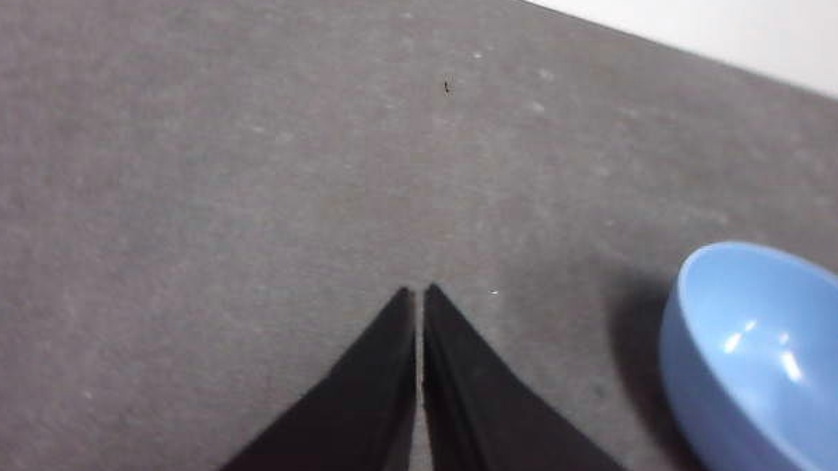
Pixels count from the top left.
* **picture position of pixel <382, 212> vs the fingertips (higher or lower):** higher
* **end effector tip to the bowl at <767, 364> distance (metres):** 0.260
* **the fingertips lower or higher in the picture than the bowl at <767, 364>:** higher
